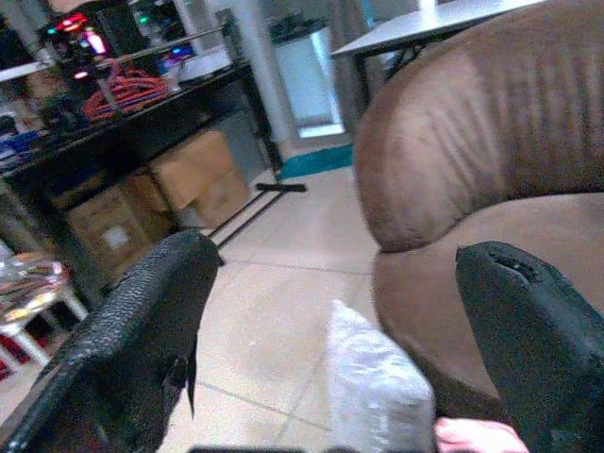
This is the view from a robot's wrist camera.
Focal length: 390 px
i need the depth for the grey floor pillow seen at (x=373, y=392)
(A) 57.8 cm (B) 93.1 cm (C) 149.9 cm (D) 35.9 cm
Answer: A
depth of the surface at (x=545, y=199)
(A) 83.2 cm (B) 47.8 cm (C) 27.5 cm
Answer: A
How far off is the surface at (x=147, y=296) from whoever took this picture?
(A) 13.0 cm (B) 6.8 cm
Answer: B
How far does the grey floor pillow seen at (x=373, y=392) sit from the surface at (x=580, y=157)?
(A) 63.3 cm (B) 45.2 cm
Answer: A
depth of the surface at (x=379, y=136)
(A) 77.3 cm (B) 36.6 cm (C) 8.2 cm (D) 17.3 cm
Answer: A
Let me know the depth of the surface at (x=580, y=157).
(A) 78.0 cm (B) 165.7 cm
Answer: A
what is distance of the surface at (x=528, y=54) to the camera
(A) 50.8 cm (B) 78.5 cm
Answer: B
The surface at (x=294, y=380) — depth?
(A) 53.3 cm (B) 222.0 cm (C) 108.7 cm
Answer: C
